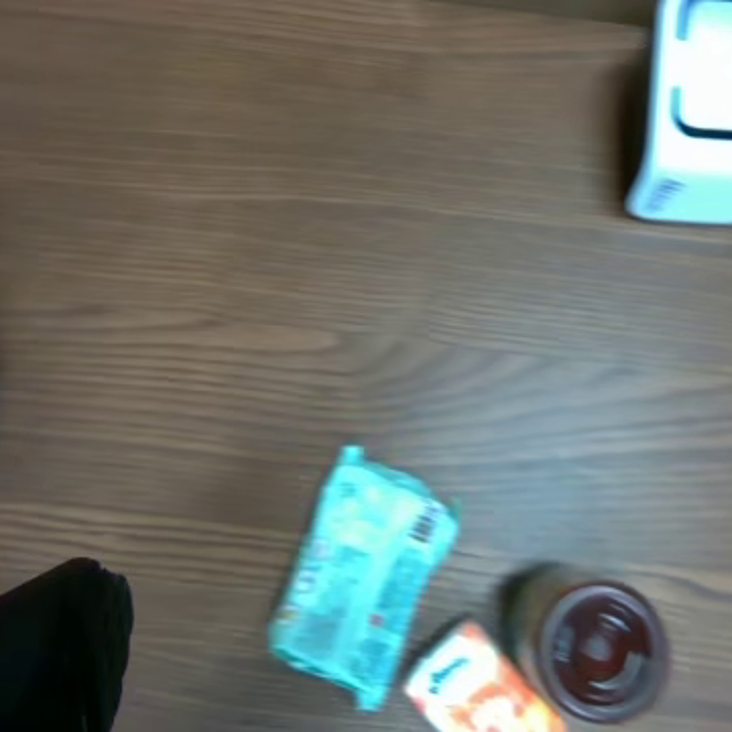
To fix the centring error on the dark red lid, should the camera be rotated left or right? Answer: right
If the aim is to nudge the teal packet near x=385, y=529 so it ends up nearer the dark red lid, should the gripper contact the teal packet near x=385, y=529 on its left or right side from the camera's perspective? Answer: left
